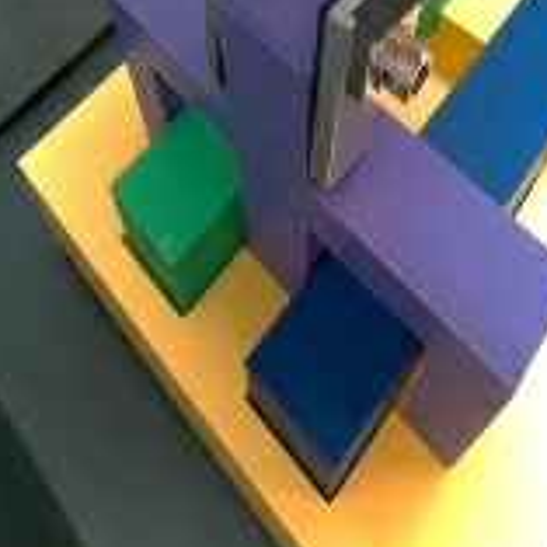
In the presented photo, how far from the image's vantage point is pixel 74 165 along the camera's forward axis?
0.235 metres

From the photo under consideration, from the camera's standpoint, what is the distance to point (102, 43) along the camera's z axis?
0.338 m

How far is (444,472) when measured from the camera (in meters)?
0.185

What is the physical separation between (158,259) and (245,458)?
0.060 meters

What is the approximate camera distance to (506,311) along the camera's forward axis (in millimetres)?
134

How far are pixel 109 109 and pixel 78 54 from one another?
11.1cm

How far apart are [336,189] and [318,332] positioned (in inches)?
1.52

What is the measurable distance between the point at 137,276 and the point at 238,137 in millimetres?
73

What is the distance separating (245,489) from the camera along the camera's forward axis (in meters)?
0.212

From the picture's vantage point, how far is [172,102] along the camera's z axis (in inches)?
8.29

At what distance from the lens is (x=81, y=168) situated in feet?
0.769

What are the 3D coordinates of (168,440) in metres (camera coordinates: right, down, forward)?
(-0.046, 0.055, 0.244)

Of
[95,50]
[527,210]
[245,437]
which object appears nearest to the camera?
[245,437]

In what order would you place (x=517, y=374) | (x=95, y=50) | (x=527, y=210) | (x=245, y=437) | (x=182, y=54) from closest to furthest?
(x=517, y=374)
(x=182, y=54)
(x=245, y=437)
(x=527, y=210)
(x=95, y=50)

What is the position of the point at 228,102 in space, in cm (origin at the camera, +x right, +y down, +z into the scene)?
(-1.3, -3.7, 15.6)

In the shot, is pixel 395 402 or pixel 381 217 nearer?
pixel 381 217

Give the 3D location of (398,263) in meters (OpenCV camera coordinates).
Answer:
(0.031, -0.002, 0.139)

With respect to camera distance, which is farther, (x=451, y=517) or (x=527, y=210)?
(x=527, y=210)

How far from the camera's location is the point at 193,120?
0.676 ft

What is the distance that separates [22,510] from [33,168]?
0.106 meters

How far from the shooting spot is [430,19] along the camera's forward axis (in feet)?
0.841
